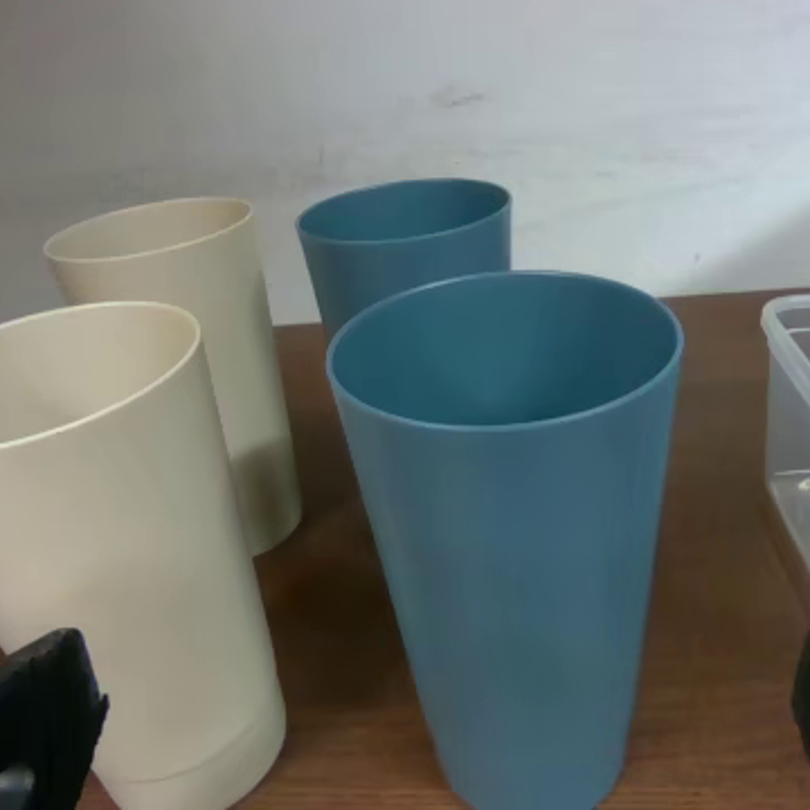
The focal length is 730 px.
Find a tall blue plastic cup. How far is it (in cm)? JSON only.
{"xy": [505, 370], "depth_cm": 24.1}
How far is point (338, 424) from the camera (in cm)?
48.9
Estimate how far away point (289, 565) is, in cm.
37.2
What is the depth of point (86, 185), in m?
0.594
